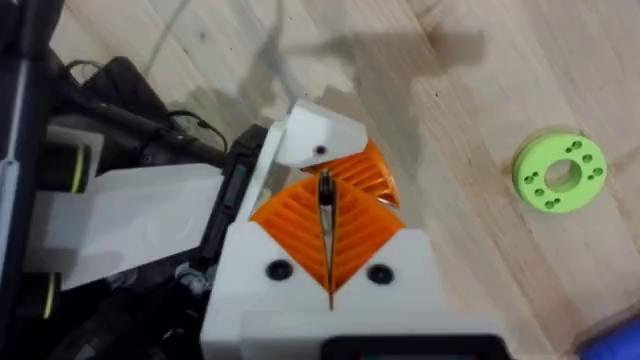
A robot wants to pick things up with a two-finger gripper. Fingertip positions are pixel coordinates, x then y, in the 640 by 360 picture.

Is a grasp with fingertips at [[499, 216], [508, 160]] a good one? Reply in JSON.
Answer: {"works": false, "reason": "slips"}

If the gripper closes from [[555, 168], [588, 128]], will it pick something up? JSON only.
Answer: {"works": true}

